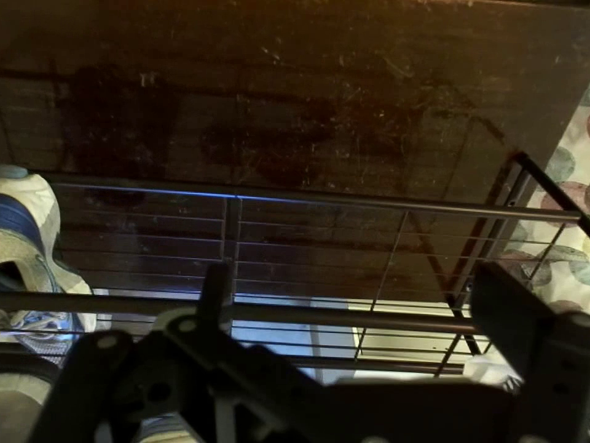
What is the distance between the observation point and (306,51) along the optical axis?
53.9 cm

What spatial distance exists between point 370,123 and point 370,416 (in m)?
0.56

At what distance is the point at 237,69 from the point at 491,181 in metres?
0.39

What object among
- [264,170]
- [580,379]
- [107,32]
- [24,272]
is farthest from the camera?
[264,170]

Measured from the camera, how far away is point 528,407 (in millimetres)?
80

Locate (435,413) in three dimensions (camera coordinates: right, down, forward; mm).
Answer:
(27, 37, 88)

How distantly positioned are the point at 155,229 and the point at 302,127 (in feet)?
0.92

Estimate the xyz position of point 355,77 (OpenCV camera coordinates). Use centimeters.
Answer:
(7.4, -17.7, 56.2)

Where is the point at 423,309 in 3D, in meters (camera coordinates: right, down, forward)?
(0.229, 0.158, 0.822)

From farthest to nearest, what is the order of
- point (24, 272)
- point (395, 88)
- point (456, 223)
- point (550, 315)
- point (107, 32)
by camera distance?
point (456, 223) > point (395, 88) > point (107, 32) > point (24, 272) > point (550, 315)

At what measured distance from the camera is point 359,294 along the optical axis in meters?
0.80

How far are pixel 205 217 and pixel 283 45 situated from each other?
27.9 centimetres

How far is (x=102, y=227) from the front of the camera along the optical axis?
0.69 metres

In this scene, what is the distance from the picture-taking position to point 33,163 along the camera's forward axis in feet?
2.01

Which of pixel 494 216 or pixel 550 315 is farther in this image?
pixel 494 216

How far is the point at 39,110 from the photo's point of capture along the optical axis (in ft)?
1.85

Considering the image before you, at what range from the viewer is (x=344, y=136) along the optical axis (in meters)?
0.61

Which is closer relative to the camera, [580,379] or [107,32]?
[580,379]

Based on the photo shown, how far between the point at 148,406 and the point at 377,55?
0.52 m

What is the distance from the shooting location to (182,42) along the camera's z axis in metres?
0.52

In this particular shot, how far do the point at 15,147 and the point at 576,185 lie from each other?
50.47 inches

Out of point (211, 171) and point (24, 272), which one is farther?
point (211, 171)

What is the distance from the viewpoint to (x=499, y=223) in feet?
2.34
